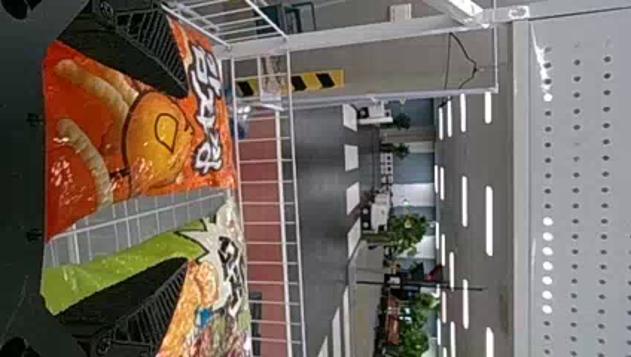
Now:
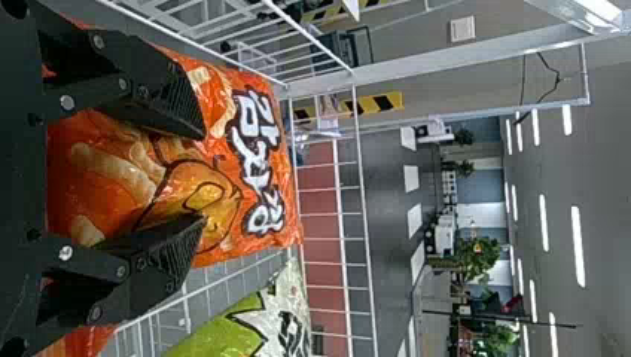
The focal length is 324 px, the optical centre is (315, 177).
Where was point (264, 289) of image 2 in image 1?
[206, 218]
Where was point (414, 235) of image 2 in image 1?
[352, 212]
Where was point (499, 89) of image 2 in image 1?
[429, 75]
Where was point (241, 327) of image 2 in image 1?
[187, 241]
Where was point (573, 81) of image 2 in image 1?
[486, 71]
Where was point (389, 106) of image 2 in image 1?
[330, 83]
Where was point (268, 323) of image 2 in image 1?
[209, 240]
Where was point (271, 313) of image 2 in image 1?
[212, 234]
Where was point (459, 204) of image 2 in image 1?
[394, 184]
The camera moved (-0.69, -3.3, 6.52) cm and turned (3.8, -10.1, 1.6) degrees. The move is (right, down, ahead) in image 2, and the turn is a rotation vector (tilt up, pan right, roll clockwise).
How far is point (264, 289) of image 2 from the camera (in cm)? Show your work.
In image 1: (206, 218)
Lens distortion: small
Without the rotation = (206, 218) rotated by (-3.8, 10.1, -1.6) degrees = (267, 240)
Disparity in y = 240 - 289 = -49 px
Pixels from centre = 240 - 177 = 63 px
Depth = (focal length * move down - pixels from centre * move ahead) / disparity = (324 * (-3.3) - 63 * 6.52) / (-49) = (-1069.2 - 410.76) / (-49) = -1479.96 / (-49) = 30.2 cm
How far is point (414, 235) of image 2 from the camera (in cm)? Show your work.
In image 1: (352, 212)
Lens distortion: small
Without the rotation = (352, 212) rotated by (-3.8, 10.1, -1.6) degrees = (414, 234)
Disparity in y = 234 - 235 = -1 px, too small to triangulate
Depth ~ 700.6 cm
